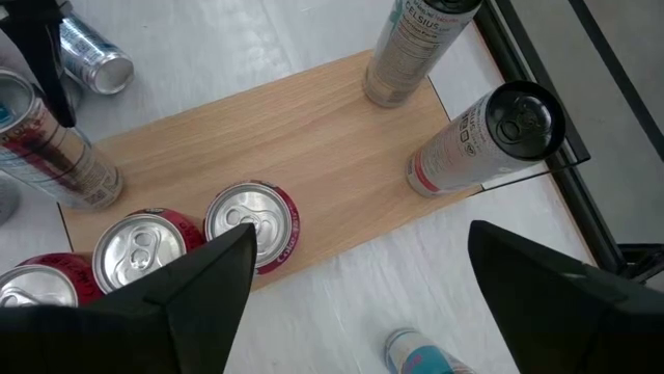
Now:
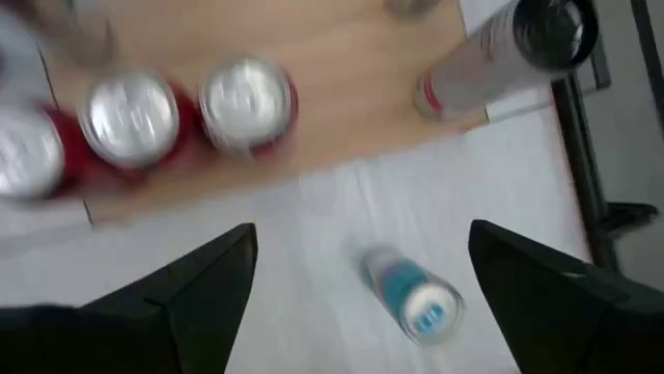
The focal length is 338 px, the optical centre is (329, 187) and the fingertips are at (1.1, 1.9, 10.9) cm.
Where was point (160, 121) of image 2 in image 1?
[168, 254]
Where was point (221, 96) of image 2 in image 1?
[224, 223]
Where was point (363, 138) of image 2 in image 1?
[364, 224]
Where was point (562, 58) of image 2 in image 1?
[535, 149]
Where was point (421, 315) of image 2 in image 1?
out of view
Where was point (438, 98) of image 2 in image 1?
[430, 180]
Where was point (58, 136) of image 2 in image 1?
[70, 283]
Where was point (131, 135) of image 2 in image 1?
[141, 273]
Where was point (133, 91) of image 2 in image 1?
[142, 232]
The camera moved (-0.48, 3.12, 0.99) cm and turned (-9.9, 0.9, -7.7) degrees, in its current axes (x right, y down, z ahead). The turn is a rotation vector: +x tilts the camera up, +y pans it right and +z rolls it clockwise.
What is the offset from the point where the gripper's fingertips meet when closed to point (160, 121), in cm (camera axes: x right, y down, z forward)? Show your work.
In image 1: (168, 254)
Lens distortion: small
With the camera's turn undone = (168, 254) rotated by (9.9, -0.9, 7.7) degrees = (160, 173)
Disparity in y = 173 - 121 = 52 px
Pixels from centre = 173 - 187 = -14 px
Depth = (focal length * move down - pixels from centre * move ahead) / disparity = (338 * 3.12 - (-14) * 0.99) / 52 = (1054.56 - (-13.86)) / 52 = 1068.42 / 52 = 20.5 cm
Right of the camera = (x - centre x) * depth / focal length = (160 - 329) * 20.5 / 338 = -10.2 cm
Down from the camera = (y - centre y) * depth / focal length = (121 - 187) * 20.5 / 338 = -4.0 cm
Offset = (right, down, depth) - fingertips = (-10.2, -4.0, 20.5) - (1.1, 1.9, 10.9) = (-11.3, -5.9, 9.6) cm
Between the fingers? no
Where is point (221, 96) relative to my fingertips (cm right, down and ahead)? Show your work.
In image 1: (224, 223)
Lens distortion: small
With the camera's turn undone = (224, 223) rotated by (9.9, -0.9, 7.7) degrees = (218, 150)
Disparity in y = 150 - 96 = 54 px
Pixels from centre = 150 - 187 = -37 px
Depth = (focal length * move down - pixels from centre * move ahead) / disparity = (338 * 3.12 - (-37) * 0.99) / 54 = (1054.56 - (-36.63)) / 54 = 1091.19 / 54 = 20.2 cm
Right of the camera = (x - centre x) * depth / focal length = (221 - 329) * 20.2 / 338 = -6.5 cm
Down from the camera = (y - centre y) * depth / focal length = (96 - 187) * 20.2 / 338 = -5.4 cm
Offset = (right, down, depth) - fingertips = (-6.5, -5.4, 20.2) - (1.1, 1.9, 10.9) = (-7.6, -7.3, 9.3) cm
Between the fingers? no
